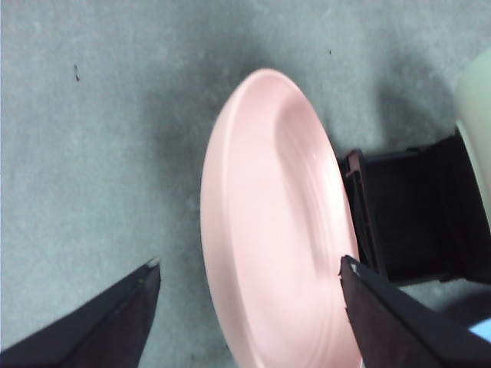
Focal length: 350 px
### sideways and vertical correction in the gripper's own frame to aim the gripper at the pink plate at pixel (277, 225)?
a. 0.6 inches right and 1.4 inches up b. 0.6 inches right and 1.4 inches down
b.

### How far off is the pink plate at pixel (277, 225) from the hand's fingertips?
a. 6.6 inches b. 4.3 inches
b.

